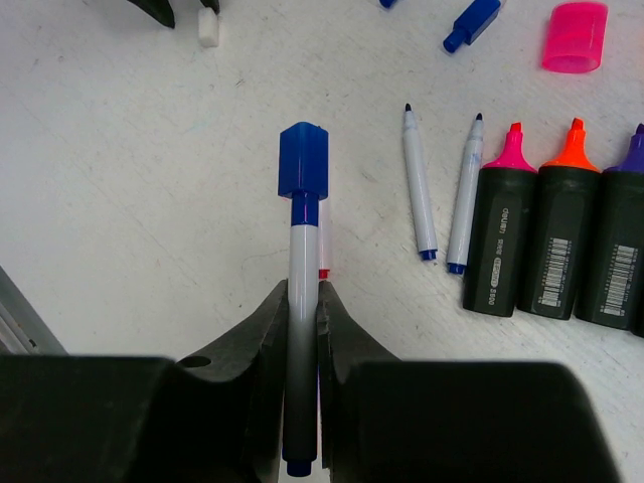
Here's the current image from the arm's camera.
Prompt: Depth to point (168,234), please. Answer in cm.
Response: I'd say 25 centimetres.

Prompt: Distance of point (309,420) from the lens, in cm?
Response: The camera is 11 centimetres from point (309,420).

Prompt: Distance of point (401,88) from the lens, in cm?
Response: Its depth is about 23 centimetres.

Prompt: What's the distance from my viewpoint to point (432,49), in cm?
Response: Its depth is about 23 centimetres.

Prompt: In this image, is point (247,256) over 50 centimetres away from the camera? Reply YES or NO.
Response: NO.

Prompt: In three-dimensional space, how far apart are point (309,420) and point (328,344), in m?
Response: About 0.03 metres.

